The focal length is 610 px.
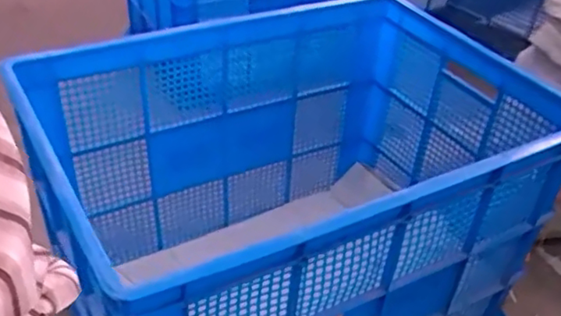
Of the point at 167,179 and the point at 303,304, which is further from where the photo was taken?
the point at 167,179

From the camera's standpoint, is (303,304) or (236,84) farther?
(236,84)

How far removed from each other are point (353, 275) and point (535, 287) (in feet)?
2.364

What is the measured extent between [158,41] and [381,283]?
1.942 feet

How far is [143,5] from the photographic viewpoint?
196.6cm

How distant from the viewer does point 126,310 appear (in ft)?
2.079

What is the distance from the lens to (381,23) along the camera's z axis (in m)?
1.359

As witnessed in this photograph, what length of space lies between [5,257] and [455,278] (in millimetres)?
881

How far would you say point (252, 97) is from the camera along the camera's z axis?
129.2cm

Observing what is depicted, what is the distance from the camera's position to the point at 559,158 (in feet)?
3.022

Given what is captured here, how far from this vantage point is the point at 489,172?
83.3cm

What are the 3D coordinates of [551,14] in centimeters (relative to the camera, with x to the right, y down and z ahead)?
(56.2, -29.4, 129.7)

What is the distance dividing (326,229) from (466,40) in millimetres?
628

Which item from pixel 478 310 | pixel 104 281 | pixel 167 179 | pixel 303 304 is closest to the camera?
pixel 104 281

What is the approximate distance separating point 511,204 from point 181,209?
68.9 centimetres

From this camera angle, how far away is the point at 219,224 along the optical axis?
1.400m

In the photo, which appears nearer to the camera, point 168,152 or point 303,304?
point 303,304

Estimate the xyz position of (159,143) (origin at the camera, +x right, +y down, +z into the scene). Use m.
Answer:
(-0.240, -0.024, 1.209)

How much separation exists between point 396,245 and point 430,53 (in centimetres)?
56.9

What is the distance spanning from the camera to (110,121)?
1.136 metres

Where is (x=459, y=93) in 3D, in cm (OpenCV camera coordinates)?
(35.3, -12.4, 121.5)

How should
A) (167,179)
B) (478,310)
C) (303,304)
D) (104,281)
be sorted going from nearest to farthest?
(104,281) < (303,304) < (478,310) < (167,179)

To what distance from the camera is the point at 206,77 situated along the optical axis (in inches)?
47.11
